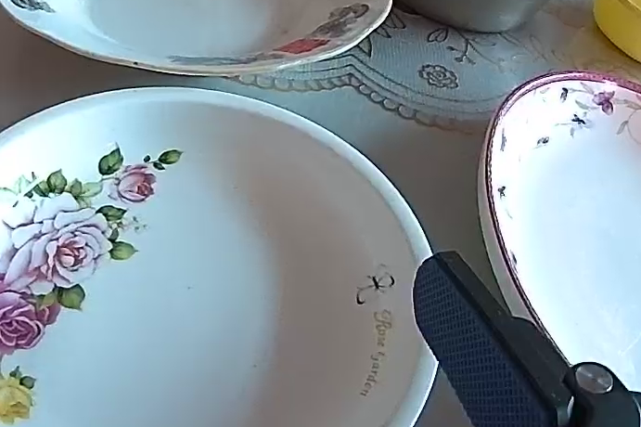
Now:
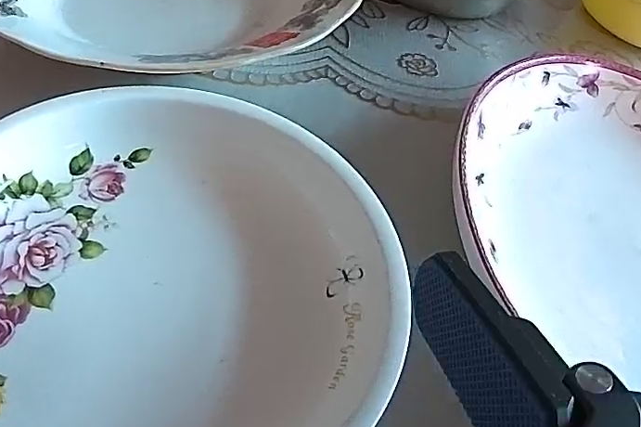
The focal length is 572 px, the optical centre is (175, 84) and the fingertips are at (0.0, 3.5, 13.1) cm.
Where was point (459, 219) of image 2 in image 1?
[485, 231]
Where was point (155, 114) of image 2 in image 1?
[185, 116]
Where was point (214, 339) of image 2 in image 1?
[246, 344]
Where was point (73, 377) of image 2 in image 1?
[104, 380]
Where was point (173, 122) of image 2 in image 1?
[203, 124]
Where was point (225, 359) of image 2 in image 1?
[258, 365]
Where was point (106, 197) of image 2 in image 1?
[136, 198]
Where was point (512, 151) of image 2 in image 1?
[532, 165]
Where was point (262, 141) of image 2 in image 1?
[294, 147]
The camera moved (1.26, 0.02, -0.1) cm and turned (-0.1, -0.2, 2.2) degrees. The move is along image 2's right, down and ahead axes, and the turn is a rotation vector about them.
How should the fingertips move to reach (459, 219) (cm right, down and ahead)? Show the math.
Same point in image 1: (485, 231)
Lens distortion: too large to triangulate
Depth ≈ 16.2 cm
Right of the camera ≈ 9.0 cm
Down from the camera ≈ 4.3 cm
Offset = (right, down, depth) − fingertips = (9.0, 4.3, 16.2) − (0.0, 3.5, 13.1) = (9.0, 0.8, 3.1) cm
If I closed now, would that point be between the fingertips? no
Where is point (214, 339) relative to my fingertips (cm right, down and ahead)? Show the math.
Same point in image 1: (246, 344)
Lens distortion: too large to triangulate
Depth ≈ 15.3 cm
Right of the camera ≈ 1.1 cm
Down from the camera ≈ 7.3 cm
Offset = (right, down, depth) − fingertips = (1.1, 7.3, 15.3) − (0.0, 3.5, 13.1) = (1.1, 3.8, 2.2) cm
If I closed now, would that point be between the fingertips? no
